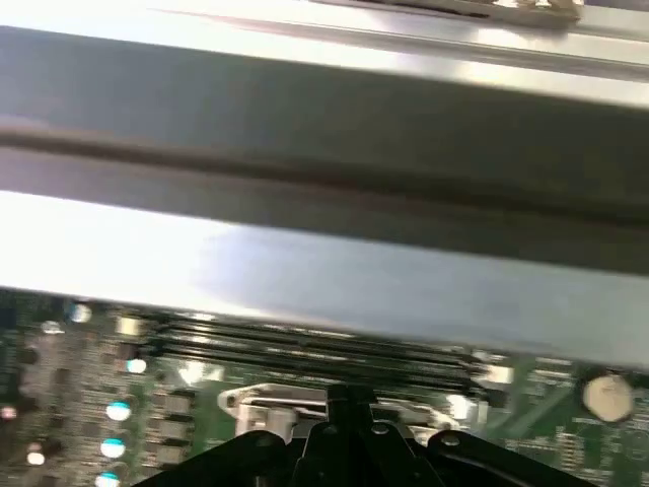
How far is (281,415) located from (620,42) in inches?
10.25

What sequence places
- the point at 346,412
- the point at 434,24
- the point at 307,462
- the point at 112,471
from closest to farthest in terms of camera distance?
1. the point at 307,462
2. the point at 346,412
3. the point at 112,471
4. the point at 434,24

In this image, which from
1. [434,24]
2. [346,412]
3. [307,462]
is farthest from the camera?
[434,24]

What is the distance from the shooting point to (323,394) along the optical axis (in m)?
0.172

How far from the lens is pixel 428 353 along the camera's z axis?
17.3 cm

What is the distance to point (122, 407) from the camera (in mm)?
167

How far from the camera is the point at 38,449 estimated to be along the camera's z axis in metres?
0.172

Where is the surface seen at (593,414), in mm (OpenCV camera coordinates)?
(121, 74, 177)

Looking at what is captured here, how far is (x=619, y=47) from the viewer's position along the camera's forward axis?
216 mm

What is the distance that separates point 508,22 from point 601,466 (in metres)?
0.224

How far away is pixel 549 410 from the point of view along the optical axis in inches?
7.00

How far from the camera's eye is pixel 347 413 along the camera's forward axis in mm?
123

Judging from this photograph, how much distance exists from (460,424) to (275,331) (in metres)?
0.092

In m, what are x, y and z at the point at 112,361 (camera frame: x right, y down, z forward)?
(-0.094, 0.050, 0.177)

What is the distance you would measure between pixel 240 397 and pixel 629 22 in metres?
0.280

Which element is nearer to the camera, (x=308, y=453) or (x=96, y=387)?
(x=308, y=453)

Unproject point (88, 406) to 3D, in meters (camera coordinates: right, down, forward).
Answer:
(-0.103, 0.069, 0.176)

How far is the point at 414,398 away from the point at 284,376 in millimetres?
58

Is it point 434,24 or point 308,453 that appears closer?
point 308,453

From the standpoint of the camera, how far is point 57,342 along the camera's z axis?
6.99 inches

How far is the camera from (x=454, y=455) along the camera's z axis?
10.2 centimetres

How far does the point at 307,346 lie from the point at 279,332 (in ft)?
0.046
